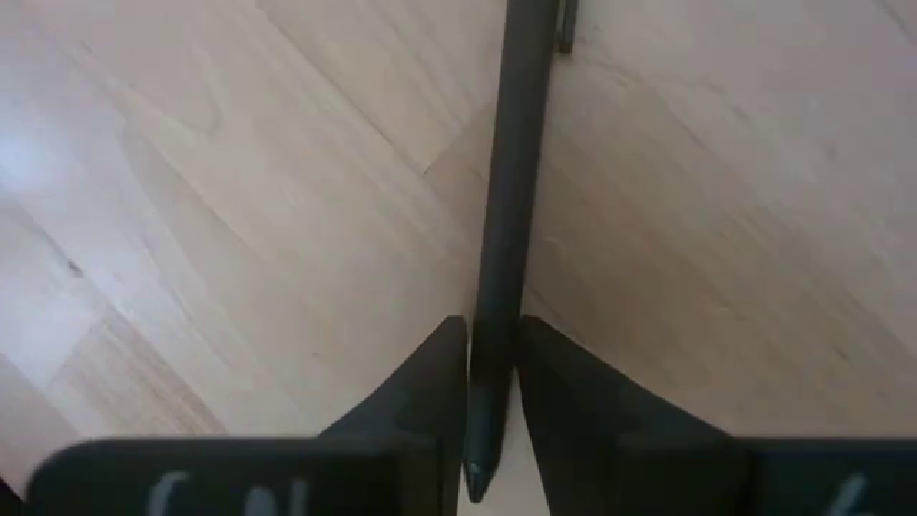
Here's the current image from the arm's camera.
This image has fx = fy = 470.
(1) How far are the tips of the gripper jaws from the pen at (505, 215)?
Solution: about 3.8 cm
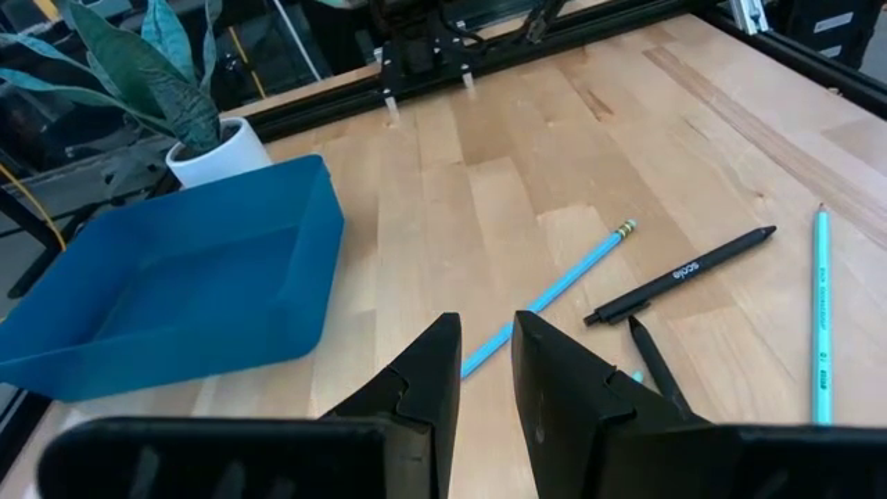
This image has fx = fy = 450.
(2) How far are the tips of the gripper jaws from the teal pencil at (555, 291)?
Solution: about 21.3 cm
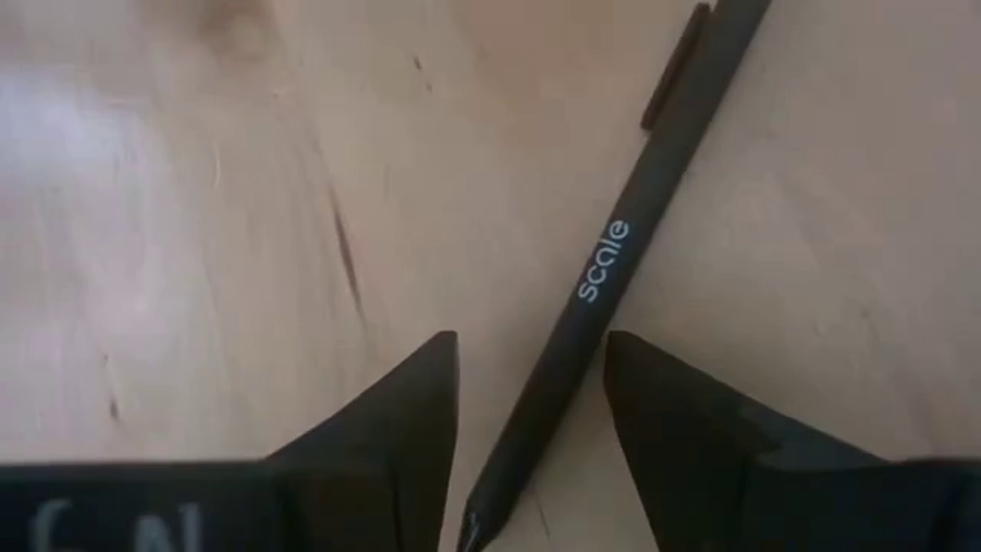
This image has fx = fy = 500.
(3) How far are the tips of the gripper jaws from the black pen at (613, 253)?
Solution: about 2.9 cm
